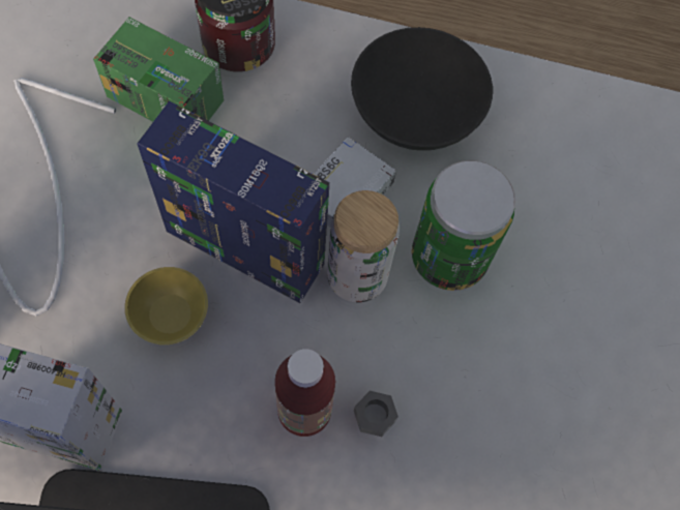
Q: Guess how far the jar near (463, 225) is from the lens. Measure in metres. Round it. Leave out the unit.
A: 0.81
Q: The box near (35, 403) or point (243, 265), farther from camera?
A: point (243, 265)
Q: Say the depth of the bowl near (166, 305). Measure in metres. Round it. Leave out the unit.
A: 0.91
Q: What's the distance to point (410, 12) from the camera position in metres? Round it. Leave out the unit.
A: 2.10
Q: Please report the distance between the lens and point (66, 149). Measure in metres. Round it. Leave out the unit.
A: 0.99
